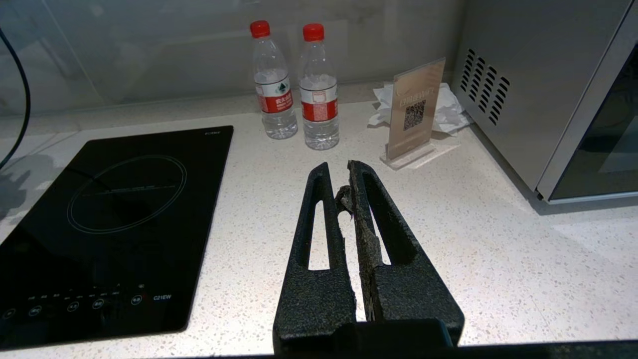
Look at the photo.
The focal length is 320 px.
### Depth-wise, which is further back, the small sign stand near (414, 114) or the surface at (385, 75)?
The surface at (385, 75) is deeper.

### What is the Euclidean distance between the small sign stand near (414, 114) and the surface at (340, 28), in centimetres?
Close to 25.0 cm.

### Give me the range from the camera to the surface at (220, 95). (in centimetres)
70.9 cm from the camera.

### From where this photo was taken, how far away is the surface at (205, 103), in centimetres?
70.7 cm from the camera.

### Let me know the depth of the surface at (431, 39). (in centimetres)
I'd estimate 65.3 cm.

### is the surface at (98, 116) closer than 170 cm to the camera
Yep

